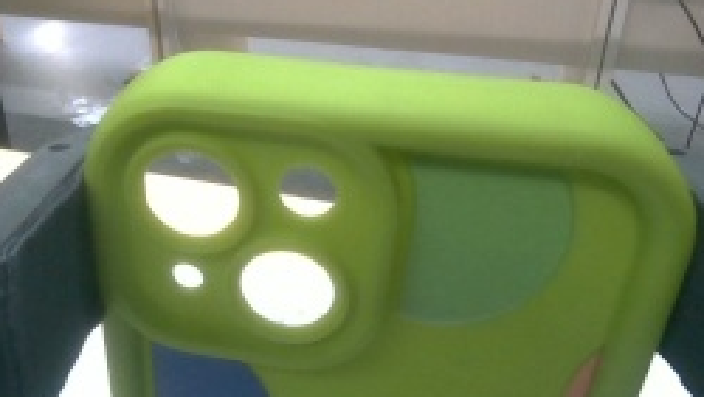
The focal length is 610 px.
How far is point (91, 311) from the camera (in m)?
0.086
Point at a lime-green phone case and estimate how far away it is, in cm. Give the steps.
Pixel: (412, 308)
Edges: (97, 254), (688, 254)
Size in pixels = 688 - 97 = 591 px
Actual size ≈ 7.8 cm
Depth = focal length · actual size / size in pixels = 610 · 7.8 / 591 = 8.1 cm
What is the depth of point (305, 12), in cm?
166.1
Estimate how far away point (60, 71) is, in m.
2.343
